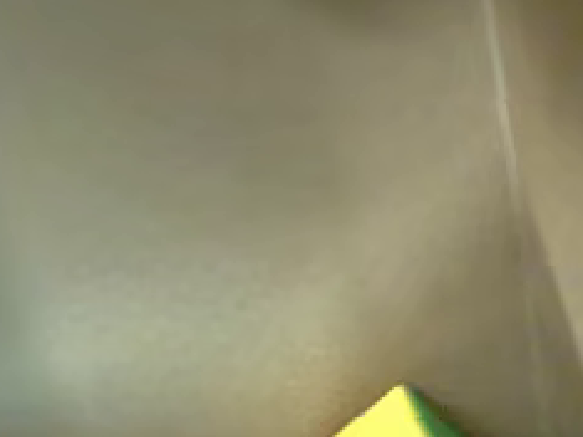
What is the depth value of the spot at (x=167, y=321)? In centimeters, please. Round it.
16
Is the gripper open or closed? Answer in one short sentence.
It isn't possible to tell, because no gripper jaws can be clearly made out in the photo.
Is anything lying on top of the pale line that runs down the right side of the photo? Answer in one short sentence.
No, nothing can be seen lying on top of the pale line.
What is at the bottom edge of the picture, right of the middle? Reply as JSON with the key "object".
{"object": "pointed corner of something yellow and green"}
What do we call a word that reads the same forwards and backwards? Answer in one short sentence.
A word that reads the same both ways is called a palindrome.
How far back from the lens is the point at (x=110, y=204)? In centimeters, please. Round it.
15
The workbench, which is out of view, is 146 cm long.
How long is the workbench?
146 cm
